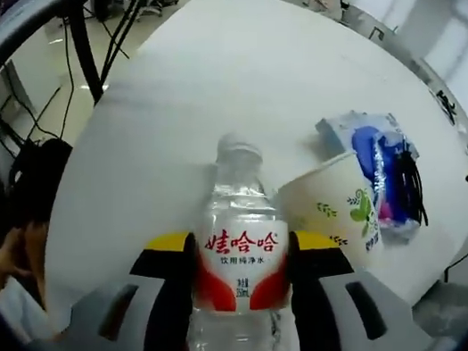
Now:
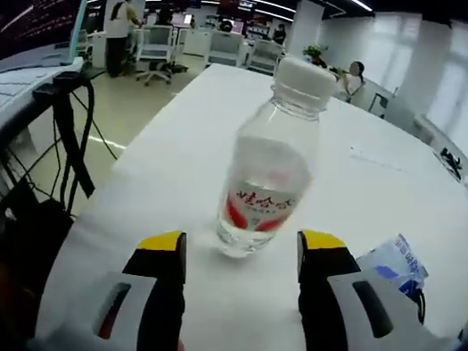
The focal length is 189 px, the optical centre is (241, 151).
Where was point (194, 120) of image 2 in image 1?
[202, 20]
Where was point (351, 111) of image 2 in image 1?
[344, 30]
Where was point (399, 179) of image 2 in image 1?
[389, 87]
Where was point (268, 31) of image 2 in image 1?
out of view
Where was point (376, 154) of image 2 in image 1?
[367, 63]
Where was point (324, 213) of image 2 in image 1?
[319, 82]
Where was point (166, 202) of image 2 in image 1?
[189, 64]
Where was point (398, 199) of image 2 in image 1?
[388, 98]
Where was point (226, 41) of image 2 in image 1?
out of view
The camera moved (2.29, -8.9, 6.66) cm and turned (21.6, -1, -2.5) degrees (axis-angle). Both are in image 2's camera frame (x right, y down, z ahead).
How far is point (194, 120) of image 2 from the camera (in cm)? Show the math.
In image 1: (202, 20)
Lens distortion: too large to triangulate
Depth by eye: about 37.1 cm
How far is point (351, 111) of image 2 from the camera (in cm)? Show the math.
In image 1: (344, 30)
Lens distortion: too large to triangulate
Depth by eye: about 82.0 cm
